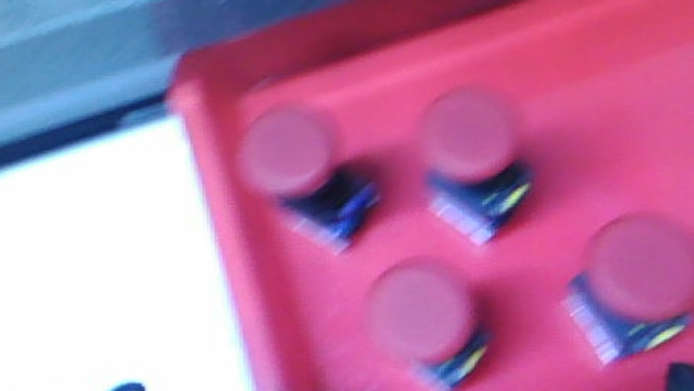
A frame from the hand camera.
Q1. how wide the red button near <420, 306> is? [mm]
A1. roughly 36 mm

